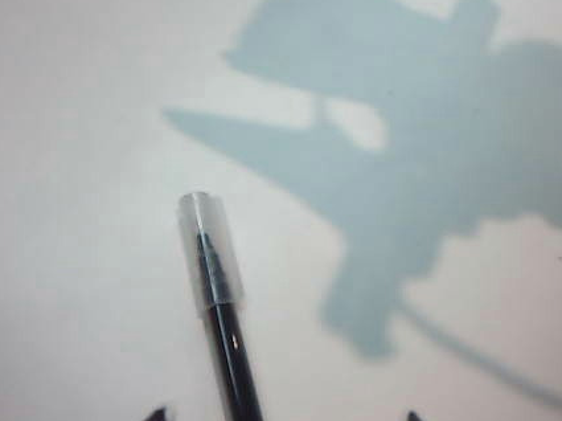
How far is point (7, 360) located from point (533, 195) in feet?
0.556

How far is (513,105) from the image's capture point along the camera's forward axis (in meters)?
0.226

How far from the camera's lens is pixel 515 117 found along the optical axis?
0.734 ft

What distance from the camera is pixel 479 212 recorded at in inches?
7.84

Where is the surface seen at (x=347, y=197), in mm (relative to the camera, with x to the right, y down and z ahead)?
(22, -4, 197)

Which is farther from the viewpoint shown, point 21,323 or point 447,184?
point 447,184

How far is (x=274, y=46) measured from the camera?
229 millimetres

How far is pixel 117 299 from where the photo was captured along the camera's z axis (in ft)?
0.567

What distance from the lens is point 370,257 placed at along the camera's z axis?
18.7 cm

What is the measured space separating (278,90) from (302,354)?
97 mm

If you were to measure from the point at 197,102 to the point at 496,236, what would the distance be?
0.112 metres

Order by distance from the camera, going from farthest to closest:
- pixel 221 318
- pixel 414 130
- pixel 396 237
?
pixel 414 130
pixel 396 237
pixel 221 318

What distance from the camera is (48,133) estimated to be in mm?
199

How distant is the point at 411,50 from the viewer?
236mm

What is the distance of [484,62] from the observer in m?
0.237

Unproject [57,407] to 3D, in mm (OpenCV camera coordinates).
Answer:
(-55, 49, 157)

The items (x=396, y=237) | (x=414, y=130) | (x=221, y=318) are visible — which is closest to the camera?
(x=221, y=318)

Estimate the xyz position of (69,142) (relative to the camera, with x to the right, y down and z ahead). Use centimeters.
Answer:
(-6.6, -2.2, 19.8)

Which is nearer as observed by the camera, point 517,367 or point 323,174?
point 517,367

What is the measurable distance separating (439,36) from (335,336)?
0.454ft

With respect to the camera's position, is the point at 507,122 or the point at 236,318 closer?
the point at 236,318

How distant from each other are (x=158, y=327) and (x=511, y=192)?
125 mm
